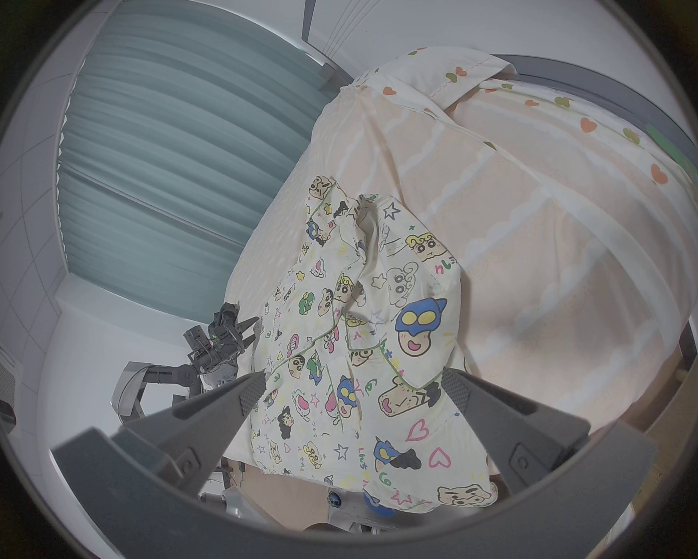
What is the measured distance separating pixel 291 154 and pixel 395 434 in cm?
171.9

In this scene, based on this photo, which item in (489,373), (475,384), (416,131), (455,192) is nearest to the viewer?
(475,384)

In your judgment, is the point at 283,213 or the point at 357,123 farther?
the point at 283,213

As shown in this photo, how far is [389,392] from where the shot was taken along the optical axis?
156 millimetres

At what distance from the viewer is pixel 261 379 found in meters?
0.087

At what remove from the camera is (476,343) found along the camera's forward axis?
0.141 m

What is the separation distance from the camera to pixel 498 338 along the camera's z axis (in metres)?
0.127

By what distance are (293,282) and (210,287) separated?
2.151 metres

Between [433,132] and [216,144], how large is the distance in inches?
64.88

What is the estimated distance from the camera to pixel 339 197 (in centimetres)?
35.1

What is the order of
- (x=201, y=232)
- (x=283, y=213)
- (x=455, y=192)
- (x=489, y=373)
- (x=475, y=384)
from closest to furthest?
1. (x=475, y=384)
2. (x=489, y=373)
3. (x=455, y=192)
4. (x=283, y=213)
5. (x=201, y=232)

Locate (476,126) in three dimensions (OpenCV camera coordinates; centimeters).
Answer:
(19.6, -23.4, 20.3)

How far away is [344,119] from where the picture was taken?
0.325 metres

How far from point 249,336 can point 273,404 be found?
0.841 feet

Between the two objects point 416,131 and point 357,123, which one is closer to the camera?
point 416,131

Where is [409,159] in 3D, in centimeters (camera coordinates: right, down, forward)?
(8.5, -16.8, 23.1)

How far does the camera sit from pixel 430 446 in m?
0.120

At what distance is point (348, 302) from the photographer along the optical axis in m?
0.264

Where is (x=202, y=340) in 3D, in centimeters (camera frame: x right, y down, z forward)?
(-39.7, 16.5, 41.8)

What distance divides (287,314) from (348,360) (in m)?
0.222

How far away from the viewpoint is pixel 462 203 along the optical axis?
178 millimetres

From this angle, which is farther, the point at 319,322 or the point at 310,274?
the point at 310,274

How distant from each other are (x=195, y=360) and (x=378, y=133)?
0.656 metres
